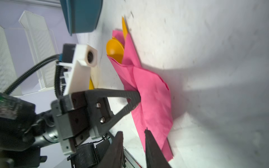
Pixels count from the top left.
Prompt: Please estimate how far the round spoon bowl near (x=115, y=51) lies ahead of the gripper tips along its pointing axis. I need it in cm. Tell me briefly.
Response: The round spoon bowl near (x=115, y=51): 10.2 cm.

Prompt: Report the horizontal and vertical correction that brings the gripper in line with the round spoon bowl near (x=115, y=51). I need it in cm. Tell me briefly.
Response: 2.8 cm left and 5.8 cm up in the gripper frame.

